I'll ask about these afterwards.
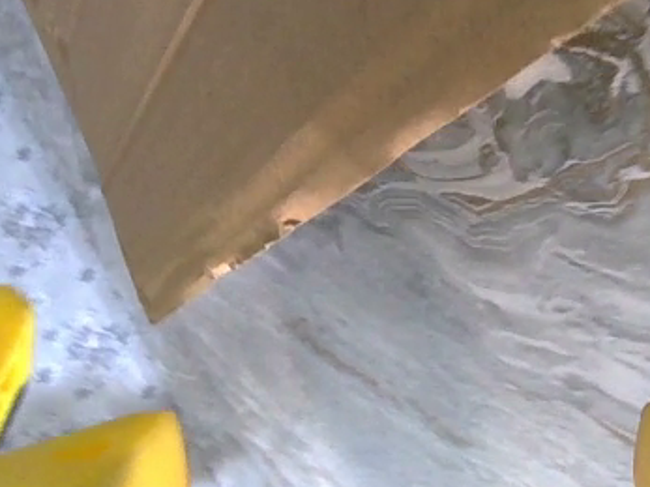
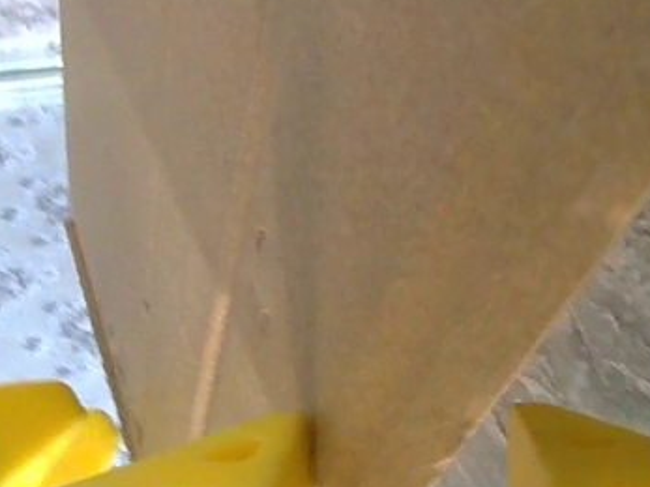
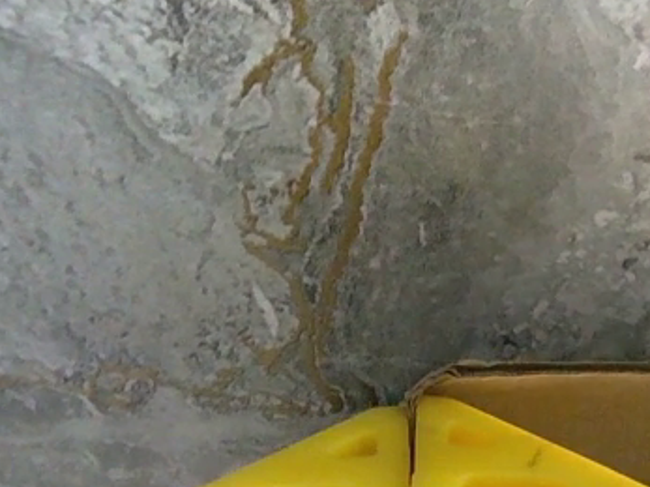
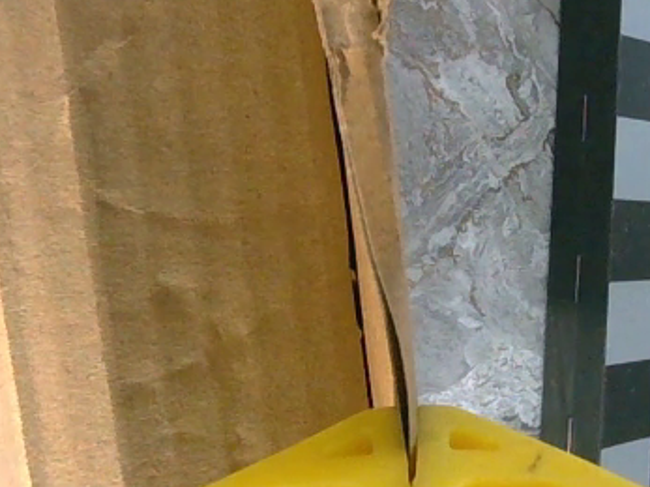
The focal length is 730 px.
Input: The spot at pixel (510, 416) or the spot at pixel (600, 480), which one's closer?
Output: spot at pixel (600, 480)
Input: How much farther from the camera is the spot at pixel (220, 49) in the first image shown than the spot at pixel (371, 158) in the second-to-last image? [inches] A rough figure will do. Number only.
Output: 2
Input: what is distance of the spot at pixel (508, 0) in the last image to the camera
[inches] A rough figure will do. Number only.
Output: 14
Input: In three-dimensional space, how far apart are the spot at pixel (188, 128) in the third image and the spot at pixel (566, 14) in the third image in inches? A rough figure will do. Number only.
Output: 2
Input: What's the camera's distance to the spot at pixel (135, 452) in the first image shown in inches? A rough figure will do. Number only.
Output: 3
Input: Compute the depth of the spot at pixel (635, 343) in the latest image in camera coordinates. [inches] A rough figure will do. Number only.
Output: 14
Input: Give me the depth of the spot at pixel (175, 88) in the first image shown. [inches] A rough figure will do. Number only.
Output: 7
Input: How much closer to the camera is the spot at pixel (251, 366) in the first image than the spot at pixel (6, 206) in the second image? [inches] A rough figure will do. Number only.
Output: 9
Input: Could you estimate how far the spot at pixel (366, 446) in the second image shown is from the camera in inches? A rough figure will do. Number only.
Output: 4
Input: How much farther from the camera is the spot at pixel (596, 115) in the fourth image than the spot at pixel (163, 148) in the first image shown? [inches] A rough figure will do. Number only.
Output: 6
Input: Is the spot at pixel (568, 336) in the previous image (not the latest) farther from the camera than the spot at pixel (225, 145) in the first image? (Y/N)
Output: N.
